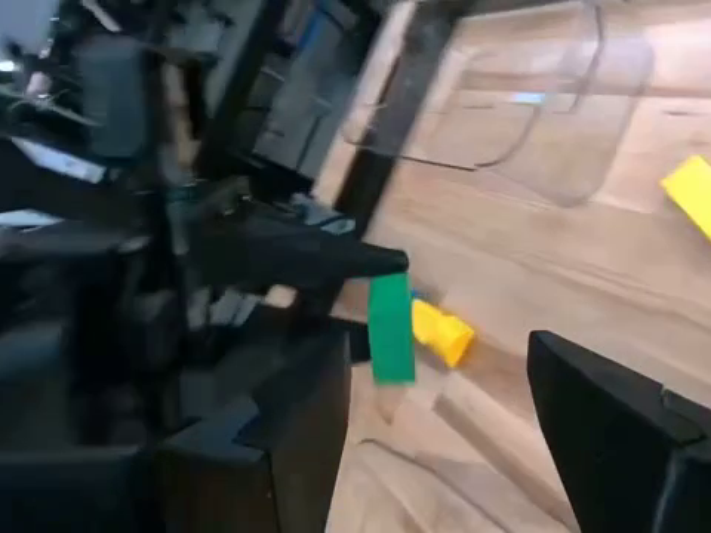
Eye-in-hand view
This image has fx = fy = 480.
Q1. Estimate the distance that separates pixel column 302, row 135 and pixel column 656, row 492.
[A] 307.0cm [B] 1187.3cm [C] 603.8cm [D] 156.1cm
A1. [A] 307.0cm

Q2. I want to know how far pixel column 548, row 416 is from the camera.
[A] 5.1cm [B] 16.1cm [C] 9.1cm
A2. [C] 9.1cm

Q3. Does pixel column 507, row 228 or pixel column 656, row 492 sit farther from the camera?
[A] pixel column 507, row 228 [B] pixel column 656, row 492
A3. [A] pixel column 507, row 228

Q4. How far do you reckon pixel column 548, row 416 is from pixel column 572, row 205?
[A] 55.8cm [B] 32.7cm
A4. [B] 32.7cm

